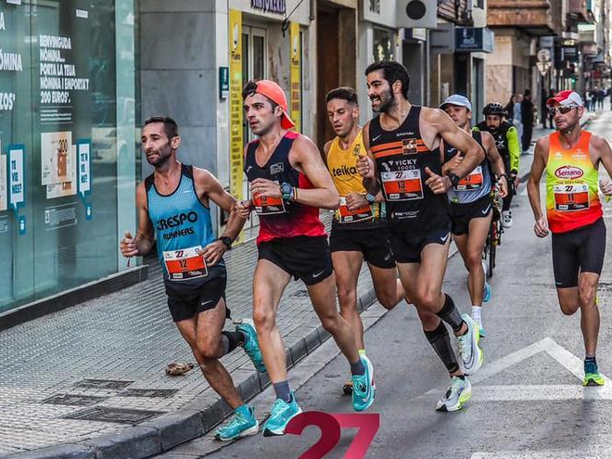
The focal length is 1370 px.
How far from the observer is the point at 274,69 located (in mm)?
19474

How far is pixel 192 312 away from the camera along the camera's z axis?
752 cm

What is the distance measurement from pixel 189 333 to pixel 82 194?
540 cm

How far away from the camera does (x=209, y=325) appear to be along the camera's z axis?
741cm

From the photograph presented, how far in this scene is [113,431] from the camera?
23.9 feet

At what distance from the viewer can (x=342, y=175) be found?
8.75m

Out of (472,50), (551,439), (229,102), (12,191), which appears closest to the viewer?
(551,439)

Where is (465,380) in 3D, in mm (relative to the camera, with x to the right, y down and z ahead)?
(967, 914, 8257)

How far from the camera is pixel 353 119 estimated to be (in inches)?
341

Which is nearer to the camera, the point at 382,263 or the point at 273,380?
the point at 273,380

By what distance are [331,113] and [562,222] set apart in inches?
66.7

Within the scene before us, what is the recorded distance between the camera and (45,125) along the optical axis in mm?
11702

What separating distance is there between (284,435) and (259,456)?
1.36 ft

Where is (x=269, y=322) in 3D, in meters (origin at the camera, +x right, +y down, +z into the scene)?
(-0.20, 0.50, 7.43)

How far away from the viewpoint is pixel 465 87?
42.9 meters

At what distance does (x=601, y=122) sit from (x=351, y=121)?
221 feet

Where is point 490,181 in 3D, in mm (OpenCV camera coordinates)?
(1596, -416, 11779)

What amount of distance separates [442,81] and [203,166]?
25.8 m

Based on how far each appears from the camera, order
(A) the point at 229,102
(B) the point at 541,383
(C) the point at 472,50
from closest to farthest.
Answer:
(B) the point at 541,383
(A) the point at 229,102
(C) the point at 472,50

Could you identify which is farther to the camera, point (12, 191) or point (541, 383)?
point (12, 191)

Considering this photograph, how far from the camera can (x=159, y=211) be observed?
746 cm

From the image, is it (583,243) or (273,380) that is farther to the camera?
(583,243)

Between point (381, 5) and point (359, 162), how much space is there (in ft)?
61.9
